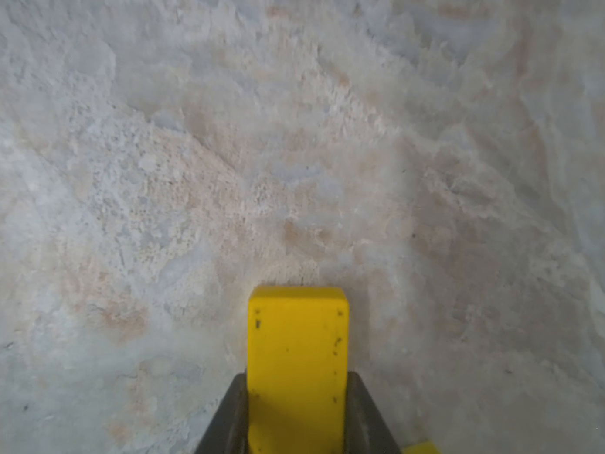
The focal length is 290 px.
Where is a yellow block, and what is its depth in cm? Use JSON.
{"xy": [299, 318], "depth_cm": 8.0}
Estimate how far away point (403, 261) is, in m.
0.110
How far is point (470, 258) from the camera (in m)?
0.115
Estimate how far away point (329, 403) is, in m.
0.081
